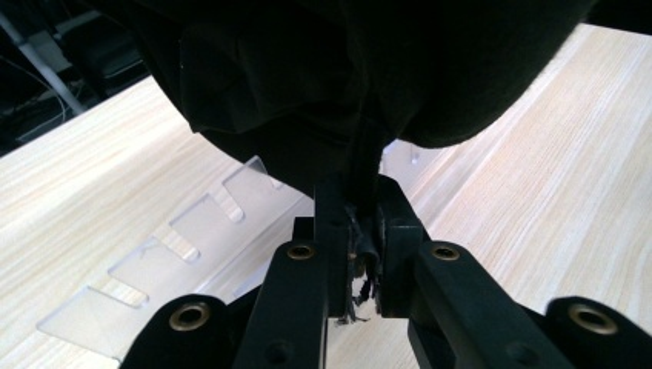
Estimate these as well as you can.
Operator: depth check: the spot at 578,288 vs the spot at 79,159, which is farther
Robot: spot at 79,159
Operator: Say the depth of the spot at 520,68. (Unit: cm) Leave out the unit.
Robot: 5.6
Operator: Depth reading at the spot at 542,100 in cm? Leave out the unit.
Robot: 31.6
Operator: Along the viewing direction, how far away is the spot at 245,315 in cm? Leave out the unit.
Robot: 6.4
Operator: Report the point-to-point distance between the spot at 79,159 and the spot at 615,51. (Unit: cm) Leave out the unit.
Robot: 57.7
